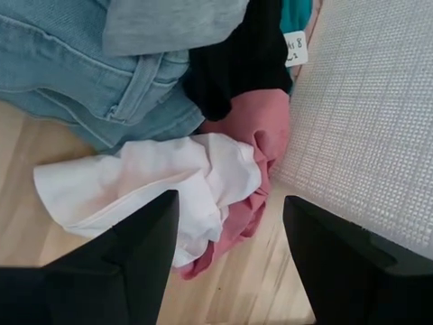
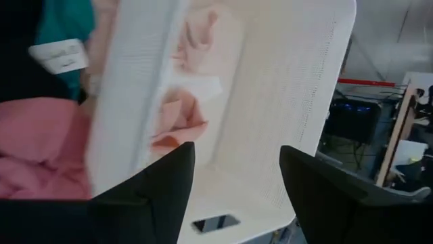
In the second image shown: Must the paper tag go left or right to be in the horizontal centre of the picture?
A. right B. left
A
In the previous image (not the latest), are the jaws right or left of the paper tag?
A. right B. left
B
